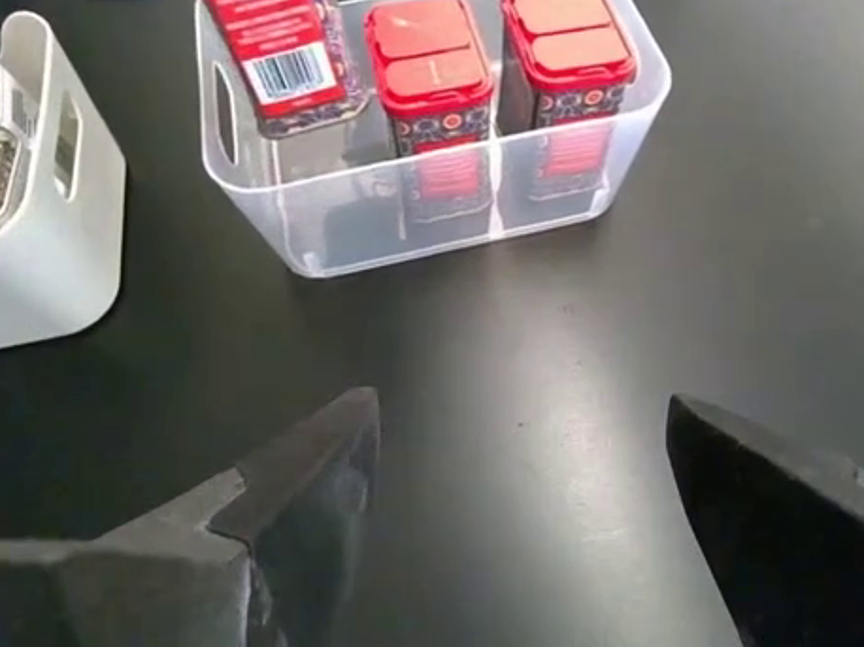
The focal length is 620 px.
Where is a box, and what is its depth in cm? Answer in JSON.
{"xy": [276, 46], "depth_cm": 23.0}
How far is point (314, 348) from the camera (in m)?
0.28
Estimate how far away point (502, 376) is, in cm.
27.4
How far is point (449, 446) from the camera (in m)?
0.26
